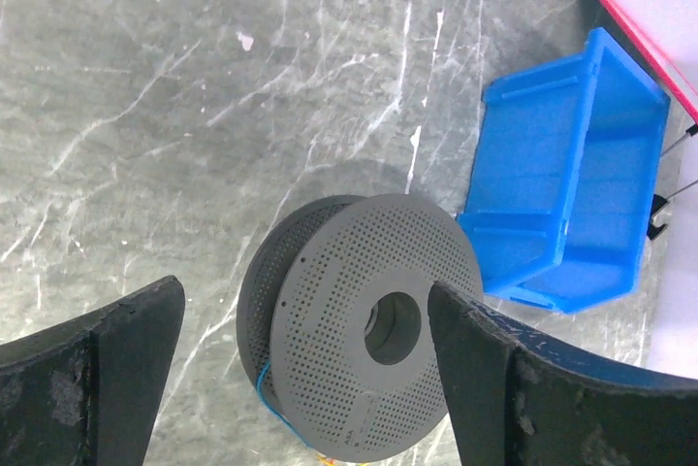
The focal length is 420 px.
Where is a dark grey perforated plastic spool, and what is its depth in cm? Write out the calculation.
Position in the image: (290, 235)
Opposite edges: (238, 348), (325, 198)
Apparent span = √((325 - 238)² + (348 - 198)²) = 173 px
Physical span ≈ 13.6 cm
Depth = focal length · physical span / apparent span = 420 · 13.6 / 173 = 33.0 cm
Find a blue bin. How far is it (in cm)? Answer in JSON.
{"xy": [553, 220], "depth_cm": 33.6}
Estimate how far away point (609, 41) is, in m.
0.352
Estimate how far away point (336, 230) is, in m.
0.278
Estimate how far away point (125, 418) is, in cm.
10.4
